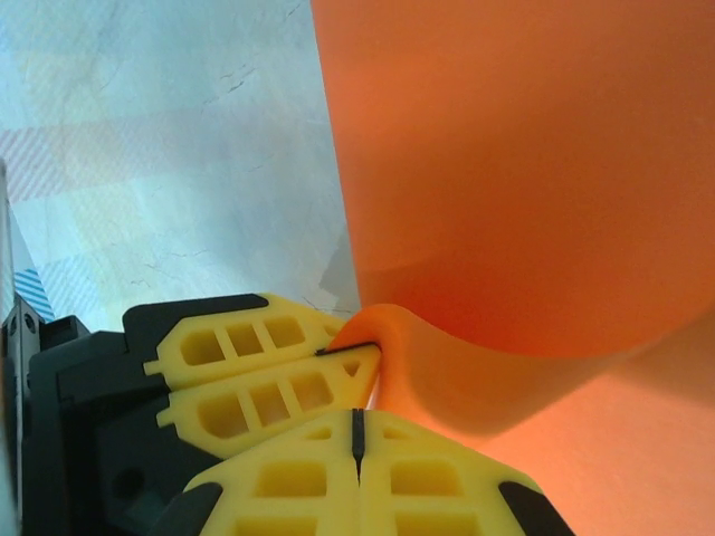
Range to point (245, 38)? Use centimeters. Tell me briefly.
The camera is separated from point (245, 38) by 13.5 centimeters.
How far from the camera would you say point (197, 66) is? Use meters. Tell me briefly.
Point (197, 66) lies at roughly 0.157 meters from the camera.
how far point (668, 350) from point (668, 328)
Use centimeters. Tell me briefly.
A straight line from point (668, 350) to point (668, 328) would be 0.5 centimeters long.
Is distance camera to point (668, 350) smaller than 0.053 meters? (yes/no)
No.
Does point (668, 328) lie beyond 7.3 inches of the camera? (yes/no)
No.
